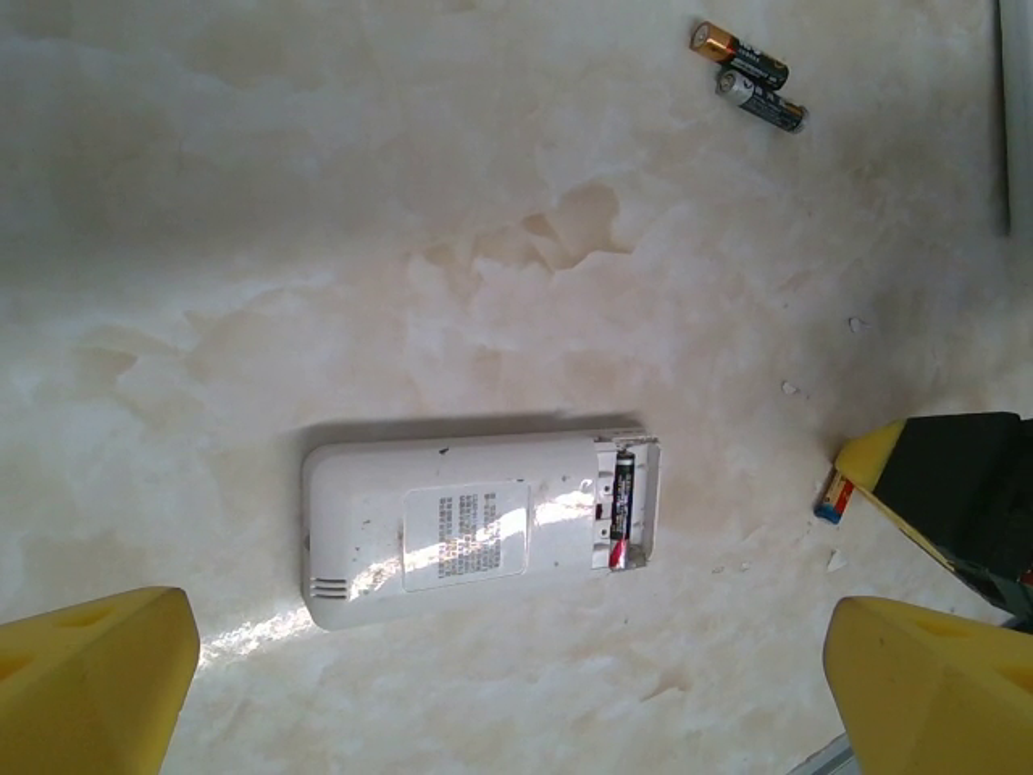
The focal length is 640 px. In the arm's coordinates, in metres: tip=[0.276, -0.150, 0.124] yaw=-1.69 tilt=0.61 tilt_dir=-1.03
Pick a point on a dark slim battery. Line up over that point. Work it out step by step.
Dark slim battery: pixel (715, 44)
Where the gripper would land: (344, 486)
Gap right in the image ≈ 0.136 m
Gap up in the image ≈ 0.147 m
Image right, in the arm's axes = (cos(yaw), sin(yaw)) = (cos(-1.69), sin(-1.69)) = (-0.119, -0.993)
Image up, in the arm's axes = (-sin(yaw), cos(yaw)) = (0.993, -0.119)
Move = gap right * image right + gap up * image up = 0.136 * (-0.119, -0.993) + 0.147 * (0.993, -0.119) = (0.130, -0.153) m
Target = tip + move = (0.276, -0.150) + (0.130, -0.153) = (0.406, -0.303) m
Length of the move = sqrt(0.130^2 + (-0.153)^2) = 0.201 m
Lined up before the move (within 0.02 m)? 0.201 >= 0.02, so no
